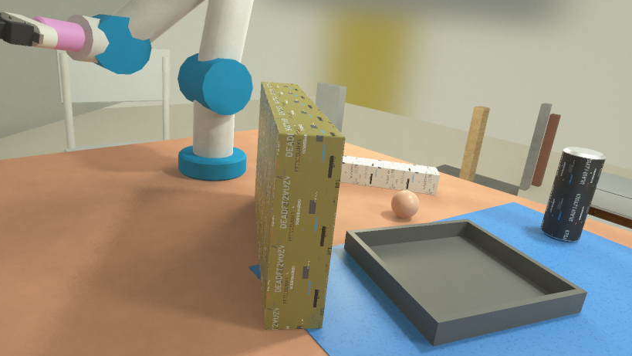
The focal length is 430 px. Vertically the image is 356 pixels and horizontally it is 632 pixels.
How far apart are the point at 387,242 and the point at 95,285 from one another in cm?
34.5

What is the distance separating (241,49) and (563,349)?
60.4 cm

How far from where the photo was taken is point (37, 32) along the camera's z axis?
0.560m

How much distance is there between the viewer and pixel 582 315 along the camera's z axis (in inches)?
18.22

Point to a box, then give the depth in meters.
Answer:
[390,174], 0.778 meters

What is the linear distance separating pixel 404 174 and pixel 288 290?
1.472ft

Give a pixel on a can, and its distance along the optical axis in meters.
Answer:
(572, 193), 0.613 meters

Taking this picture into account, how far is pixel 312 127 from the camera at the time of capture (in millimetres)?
362

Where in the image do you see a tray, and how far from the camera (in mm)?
(460, 279), 502 mm

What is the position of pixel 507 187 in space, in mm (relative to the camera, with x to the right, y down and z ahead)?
(1111, 53, 2504)

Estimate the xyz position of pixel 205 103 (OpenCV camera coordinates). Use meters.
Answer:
(-0.179, -0.120, 0.691)

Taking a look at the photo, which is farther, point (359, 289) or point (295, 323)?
point (359, 289)

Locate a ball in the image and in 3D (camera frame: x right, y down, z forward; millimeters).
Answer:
(405, 204), at (134, 39, 642)

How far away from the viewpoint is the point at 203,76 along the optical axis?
0.671 meters

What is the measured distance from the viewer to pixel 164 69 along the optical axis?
1790mm

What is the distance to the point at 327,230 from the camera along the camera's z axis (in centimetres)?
36.5

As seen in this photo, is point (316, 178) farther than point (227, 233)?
No

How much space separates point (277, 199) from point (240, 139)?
69.4 centimetres

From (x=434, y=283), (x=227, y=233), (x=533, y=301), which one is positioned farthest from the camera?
(x=227, y=233)

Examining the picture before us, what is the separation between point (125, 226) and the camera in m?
0.549

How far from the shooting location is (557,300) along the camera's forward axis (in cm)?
44.3
